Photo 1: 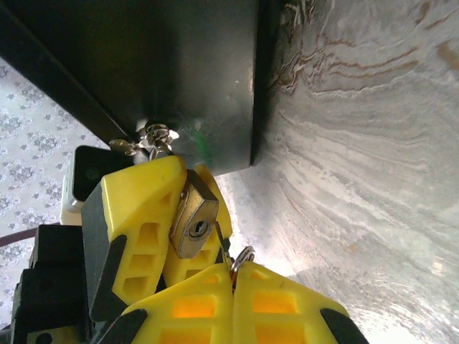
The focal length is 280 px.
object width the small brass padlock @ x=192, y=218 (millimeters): 17
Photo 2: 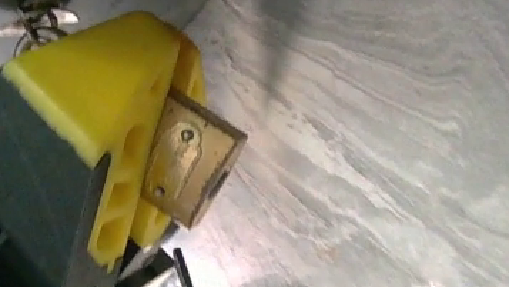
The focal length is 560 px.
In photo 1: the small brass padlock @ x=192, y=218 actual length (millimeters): 34
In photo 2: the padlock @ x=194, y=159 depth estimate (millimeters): 142
